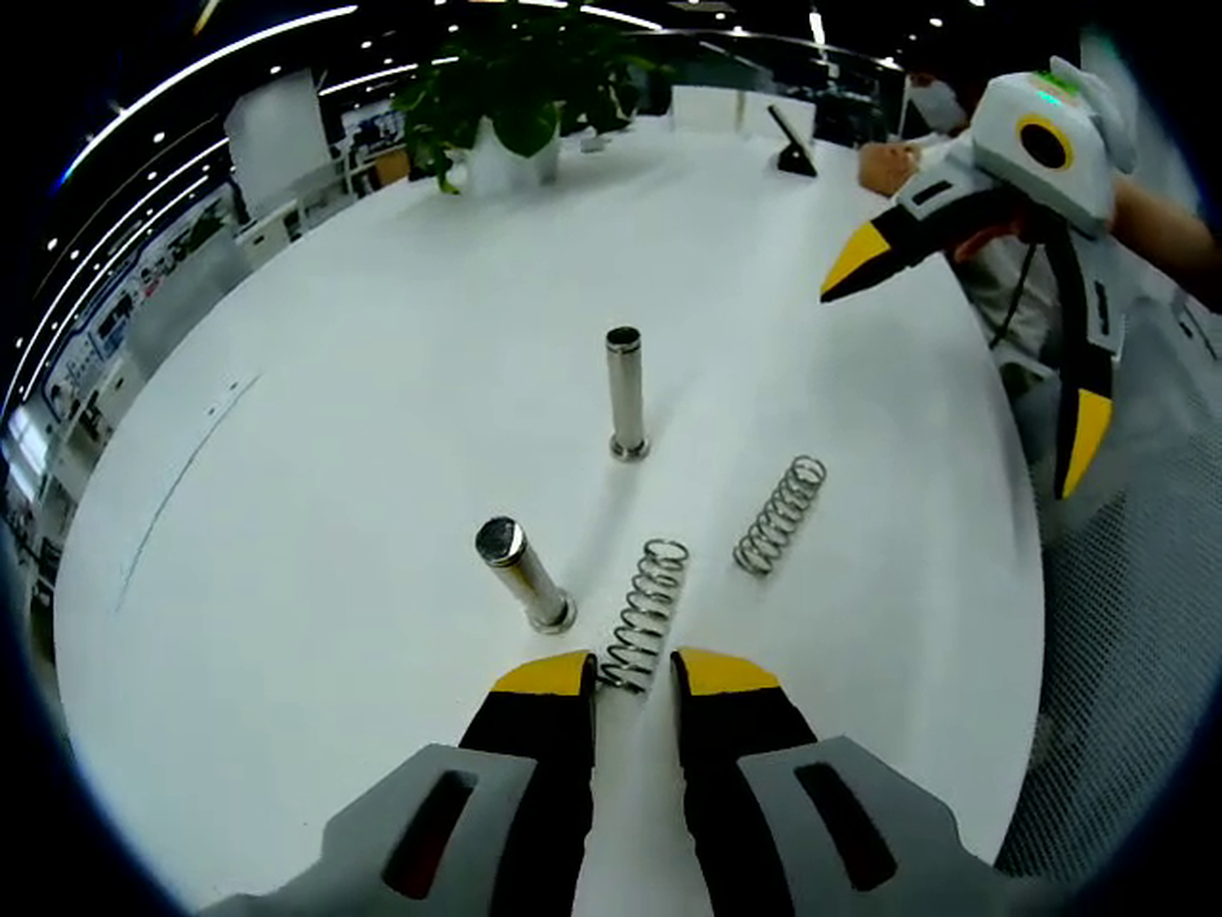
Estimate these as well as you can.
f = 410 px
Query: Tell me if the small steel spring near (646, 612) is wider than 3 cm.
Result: No.
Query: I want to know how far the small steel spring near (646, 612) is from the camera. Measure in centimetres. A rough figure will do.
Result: 13
